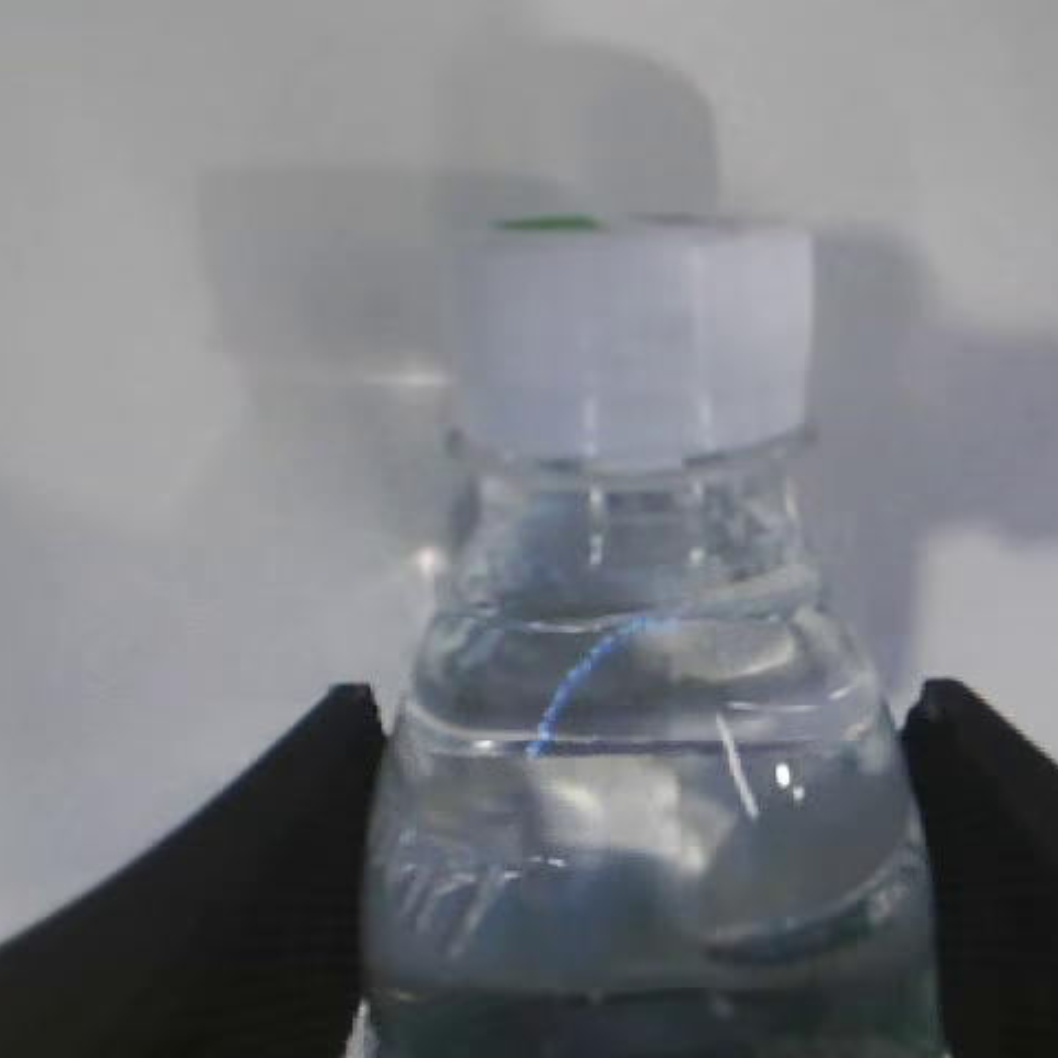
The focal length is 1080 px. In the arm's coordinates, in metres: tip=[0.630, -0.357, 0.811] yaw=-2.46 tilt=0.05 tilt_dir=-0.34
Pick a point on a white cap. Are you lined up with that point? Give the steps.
White cap: pixel (629, 331)
Where the gripper would land: (640, 714)
Offset right in the image ≈ -0.001 m
Offset up in the image ≈ 0.041 m
Image right, in the arm's axes = (cos(yaw), sin(yaw)) = (cos(-2.46), sin(-2.46)) = (-0.777, -0.630)
Image up, in the arm's axes = (-sin(yaw), cos(yaw)) = (0.630, -0.777)
Move = offset right × image right + offset up × image up = -0.001 × (-0.777, -0.630) + 0.041 × (0.630, -0.777) = (0.027, -0.031) m
Target = tip + move = (0.630, -0.357) + (0.027, -0.031) = (0.657, -0.388) m
Length of the move = √(0.027² + (-0.031)²) = 0.041 m
Lined up (within 0.02 m)? 0.041 ≥ 0.02, so no
